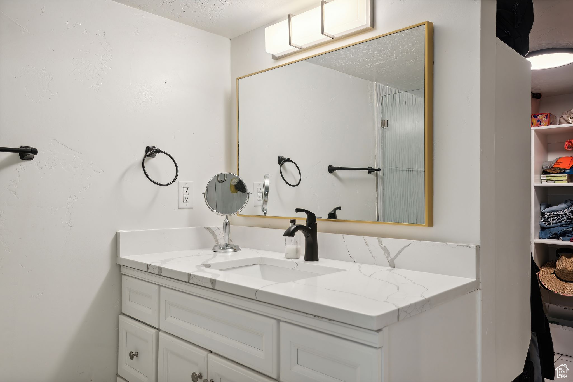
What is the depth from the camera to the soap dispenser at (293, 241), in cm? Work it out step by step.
Opposite edges: (292, 219), (292, 259)
Real size parallel to the image plane ≈ 17.0 cm
Apparent size = 259 − 219 = 40 px
Focal length ≈ 390 px
Distance = focal length × real size ÷ apparent size = 390 × 17.0 ÷ 40 = 165.8 cm
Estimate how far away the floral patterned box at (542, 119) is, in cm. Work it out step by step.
Opposite edges: (531, 120), (557, 118)
Real size parallel to the image plane ≈ 23.4 cm
Apparent size = √((557 − 531)² + (120 − 118)²) = 26 px
Distance = focal length × real size ÷ apparent size = 390 × 23.4 ÷ 26 = 351.0 cm
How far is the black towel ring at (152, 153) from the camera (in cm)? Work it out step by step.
Opposite edges: (159, 148), (159, 185)
Real size parallel to the image plane ≈ 17.7 cm
Apparent size = 185 − 148 = 37 px
Distance = focal length × real size ÷ apparent size = 390 × 17.7 ÷ 37 = 186.6 cm
